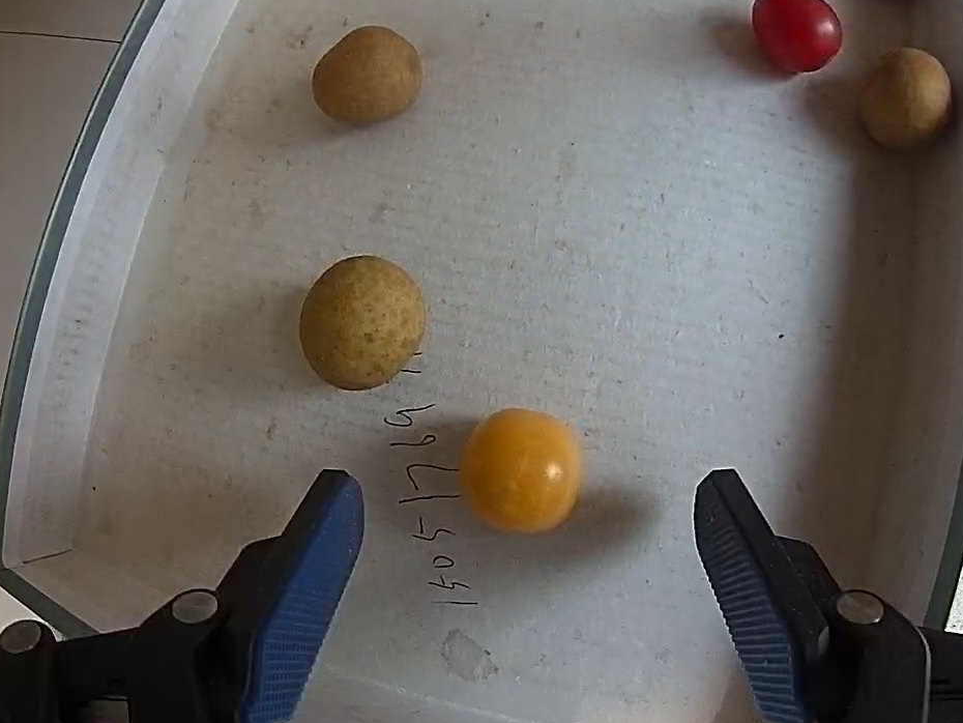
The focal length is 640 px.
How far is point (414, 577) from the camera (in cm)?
13.3
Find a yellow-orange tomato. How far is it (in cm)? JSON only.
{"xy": [519, 465], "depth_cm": 11.7}
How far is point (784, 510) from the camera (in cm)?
13.2
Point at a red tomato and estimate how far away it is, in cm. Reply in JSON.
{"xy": [794, 25], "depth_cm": 13.6}
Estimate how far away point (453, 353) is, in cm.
14.2
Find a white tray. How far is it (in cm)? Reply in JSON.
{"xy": [651, 240], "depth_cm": 14.4}
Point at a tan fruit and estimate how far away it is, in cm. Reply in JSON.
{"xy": [904, 105], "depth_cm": 12.7}
